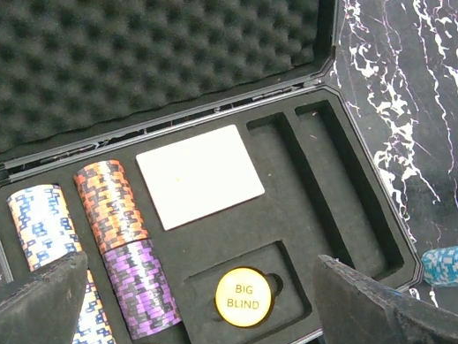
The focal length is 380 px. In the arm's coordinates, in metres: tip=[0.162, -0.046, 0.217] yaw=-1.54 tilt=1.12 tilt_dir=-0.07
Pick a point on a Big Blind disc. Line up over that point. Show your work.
Big Blind disc: pixel (243, 297)
Going straight down, the gripper lands at: (160, 282)
Offset right in the picture ≈ 0.074 m
Offset up in the picture ≈ -0.010 m
Picture right, in the arm's axes = (cos(yaw), sin(yaw)) = (cos(-1.54), sin(-1.54)) = (0.031, -1.000)
Picture up, in the arm's axes = (-sin(yaw), cos(yaw)) = (1.000, 0.031)
Move = offset right × picture right + offset up × picture up = 0.074 × (0.031, -1.000) + (-0.010) × (1.000, 0.031) = (-0.008, -0.074) m
New position = tip + move = (0.162, -0.046) + (-0.008, -0.074) = (0.154, -0.120) m
Length of the move = √((-0.008)² + (-0.074)²) = 0.074 m
Lined up before moving (within 0.02 m)? 0.074 ≥ 0.02, so no
